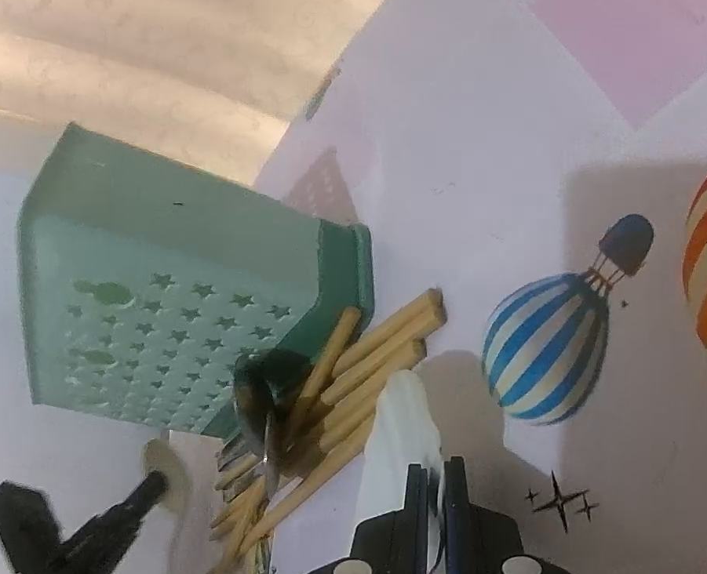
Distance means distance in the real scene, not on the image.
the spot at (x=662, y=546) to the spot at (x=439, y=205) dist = 143mm
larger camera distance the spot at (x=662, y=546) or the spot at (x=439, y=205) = the spot at (x=439, y=205)
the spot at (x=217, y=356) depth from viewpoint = 233mm
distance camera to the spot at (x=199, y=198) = 189mm
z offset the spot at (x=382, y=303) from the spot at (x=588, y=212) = 82mm
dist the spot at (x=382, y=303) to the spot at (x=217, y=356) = 89mm
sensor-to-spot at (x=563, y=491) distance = 104mm
